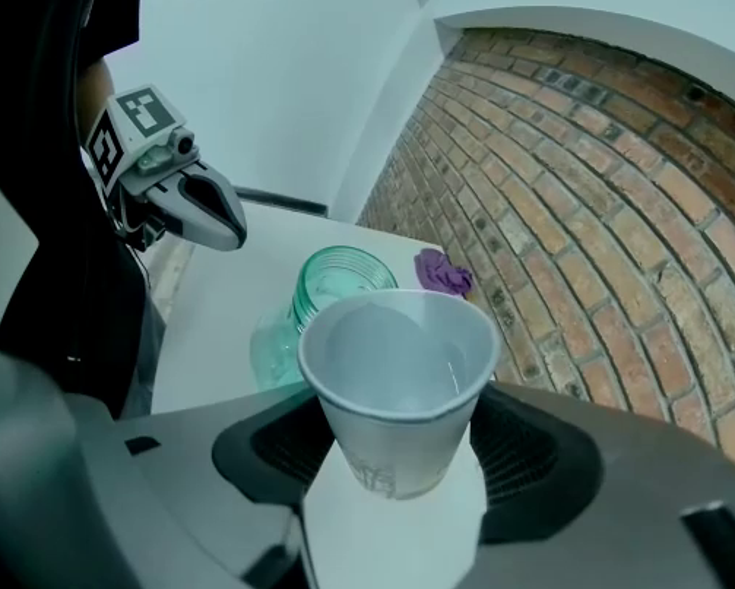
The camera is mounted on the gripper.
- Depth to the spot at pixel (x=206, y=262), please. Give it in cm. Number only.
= 35.4
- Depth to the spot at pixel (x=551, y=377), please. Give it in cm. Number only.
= 31.4
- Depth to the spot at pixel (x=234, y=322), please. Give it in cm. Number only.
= 32.2
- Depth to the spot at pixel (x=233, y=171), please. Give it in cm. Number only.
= 126.3
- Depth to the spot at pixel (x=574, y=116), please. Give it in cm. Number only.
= 24.7
